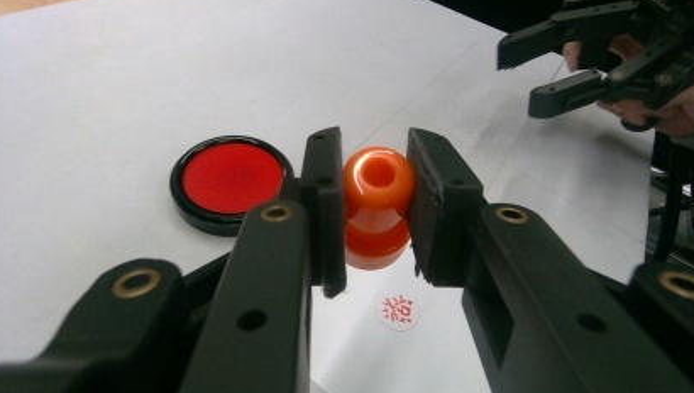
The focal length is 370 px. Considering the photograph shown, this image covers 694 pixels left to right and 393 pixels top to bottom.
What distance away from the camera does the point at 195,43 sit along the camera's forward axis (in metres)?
0.315

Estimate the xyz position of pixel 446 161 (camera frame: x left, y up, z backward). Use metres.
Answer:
(-0.025, 0.009, -0.093)

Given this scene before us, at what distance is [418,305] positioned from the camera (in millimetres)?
192

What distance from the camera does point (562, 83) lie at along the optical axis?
22.4 centimetres

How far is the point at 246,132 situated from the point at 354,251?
0.572 feet

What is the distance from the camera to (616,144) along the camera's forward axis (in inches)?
12.94

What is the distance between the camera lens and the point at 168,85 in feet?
0.892

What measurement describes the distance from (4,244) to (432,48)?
378mm

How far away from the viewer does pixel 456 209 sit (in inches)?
3.28

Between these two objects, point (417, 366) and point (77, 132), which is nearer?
point (417, 366)

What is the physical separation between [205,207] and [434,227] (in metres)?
0.145

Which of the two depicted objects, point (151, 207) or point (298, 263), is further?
point (151, 207)

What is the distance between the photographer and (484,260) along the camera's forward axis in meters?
0.076

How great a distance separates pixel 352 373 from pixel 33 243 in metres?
0.165

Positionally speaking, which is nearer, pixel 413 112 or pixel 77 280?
pixel 77 280

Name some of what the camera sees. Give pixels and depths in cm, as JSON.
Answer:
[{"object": "orange knob-shaped stamp", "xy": [378, 202], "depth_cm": 9.9}]

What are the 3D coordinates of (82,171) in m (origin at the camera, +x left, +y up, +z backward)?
(0.152, 0.014, -0.209)

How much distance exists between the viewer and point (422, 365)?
172mm
